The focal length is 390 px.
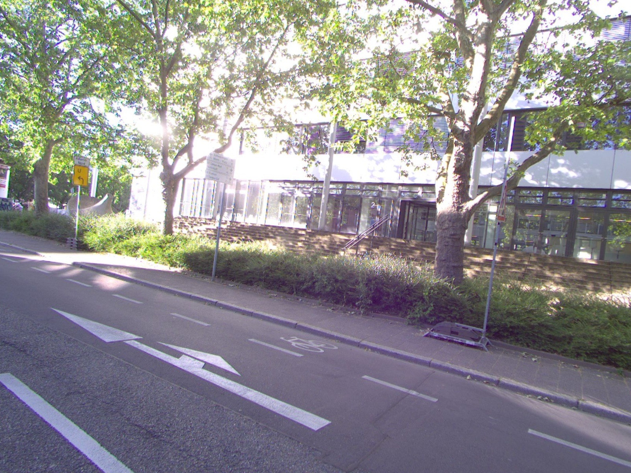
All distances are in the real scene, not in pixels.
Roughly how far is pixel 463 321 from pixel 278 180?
21.4m

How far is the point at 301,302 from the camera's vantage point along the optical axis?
31.4 feet

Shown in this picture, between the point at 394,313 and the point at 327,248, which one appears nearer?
the point at 394,313

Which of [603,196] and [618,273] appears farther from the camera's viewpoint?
[603,196]

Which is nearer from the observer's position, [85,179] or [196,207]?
[85,179]

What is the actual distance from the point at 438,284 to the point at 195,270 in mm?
7616

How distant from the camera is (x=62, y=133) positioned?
21.3 metres

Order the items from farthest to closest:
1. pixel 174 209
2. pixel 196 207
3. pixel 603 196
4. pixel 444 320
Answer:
pixel 196 207 > pixel 603 196 > pixel 174 209 > pixel 444 320

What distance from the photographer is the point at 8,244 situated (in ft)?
50.4

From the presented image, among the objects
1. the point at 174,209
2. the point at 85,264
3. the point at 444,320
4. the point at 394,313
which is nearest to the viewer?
the point at 444,320

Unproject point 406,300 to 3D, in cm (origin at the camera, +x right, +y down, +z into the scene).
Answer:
(201, 136, 851)

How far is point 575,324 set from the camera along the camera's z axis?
746cm

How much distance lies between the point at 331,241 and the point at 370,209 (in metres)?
6.85

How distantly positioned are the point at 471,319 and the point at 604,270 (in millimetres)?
8565

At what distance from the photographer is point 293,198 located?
3171cm

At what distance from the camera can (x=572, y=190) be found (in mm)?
17778

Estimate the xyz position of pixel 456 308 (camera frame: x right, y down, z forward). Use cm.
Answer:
(287, 140, 777)

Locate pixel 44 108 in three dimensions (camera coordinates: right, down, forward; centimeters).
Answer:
(-1107, -501, 1651)

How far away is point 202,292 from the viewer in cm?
971

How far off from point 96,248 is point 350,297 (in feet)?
36.9

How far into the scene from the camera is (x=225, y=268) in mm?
11501

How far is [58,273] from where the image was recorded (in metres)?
10.2

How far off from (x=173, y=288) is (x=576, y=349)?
8.72 metres
